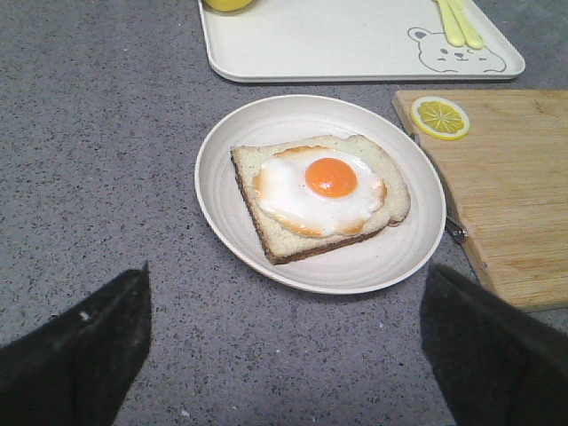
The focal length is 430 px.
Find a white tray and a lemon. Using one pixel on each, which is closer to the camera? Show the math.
White tray: at (272, 40), depth: about 49.4 cm
Lemon: at (437, 115), depth: about 42.9 cm
Compare the depths: 42.9 < 49.4
Closer: lemon
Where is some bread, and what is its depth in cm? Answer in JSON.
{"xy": [285, 246], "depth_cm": 30.8}
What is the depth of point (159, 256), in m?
0.307
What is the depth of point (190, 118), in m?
0.399
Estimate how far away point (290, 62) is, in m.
0.473
